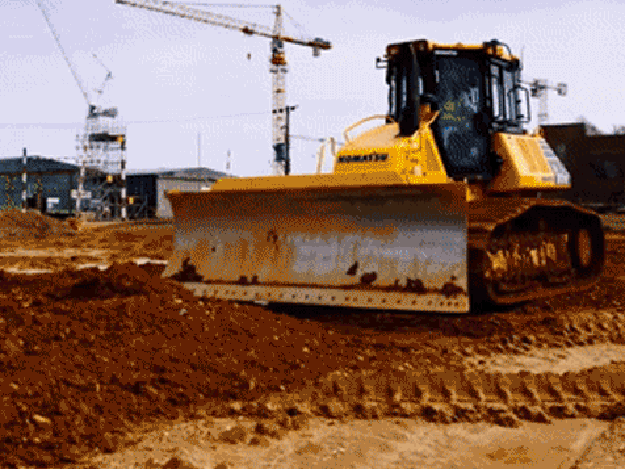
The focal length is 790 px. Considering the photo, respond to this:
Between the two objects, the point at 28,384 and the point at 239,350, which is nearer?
the point at 28,384

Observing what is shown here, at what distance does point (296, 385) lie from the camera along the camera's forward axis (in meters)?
5.36

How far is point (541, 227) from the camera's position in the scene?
910cm

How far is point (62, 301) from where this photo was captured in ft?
25.2

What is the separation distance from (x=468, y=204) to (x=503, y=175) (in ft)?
5.99

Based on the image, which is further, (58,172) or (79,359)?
(58,172)

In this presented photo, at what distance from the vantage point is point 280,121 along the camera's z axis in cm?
6738

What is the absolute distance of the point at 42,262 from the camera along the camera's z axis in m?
17.0

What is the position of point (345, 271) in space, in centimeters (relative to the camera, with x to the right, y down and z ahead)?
(33, 36, 788)

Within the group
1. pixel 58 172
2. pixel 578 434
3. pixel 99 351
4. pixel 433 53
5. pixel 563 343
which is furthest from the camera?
pixel 58 172

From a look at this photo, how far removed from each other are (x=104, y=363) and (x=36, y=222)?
1147 inches

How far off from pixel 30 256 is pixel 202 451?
54.0 ft

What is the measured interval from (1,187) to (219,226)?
54.5 metres

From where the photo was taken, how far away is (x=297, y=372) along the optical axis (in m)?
5.64

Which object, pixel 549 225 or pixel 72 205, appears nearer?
pixel 549 225

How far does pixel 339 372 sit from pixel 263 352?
61cm

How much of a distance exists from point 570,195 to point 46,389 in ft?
201

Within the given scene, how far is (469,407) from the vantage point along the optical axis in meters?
4.93

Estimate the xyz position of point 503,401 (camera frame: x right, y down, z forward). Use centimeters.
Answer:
(119, 104, 510)

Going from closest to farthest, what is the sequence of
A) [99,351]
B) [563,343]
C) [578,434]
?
[578,434] → [99,351] → [563,343]

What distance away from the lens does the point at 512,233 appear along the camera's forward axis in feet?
27.4

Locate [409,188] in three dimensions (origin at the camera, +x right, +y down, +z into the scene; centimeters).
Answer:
(90, -43, 748)

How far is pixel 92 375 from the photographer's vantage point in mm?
5069
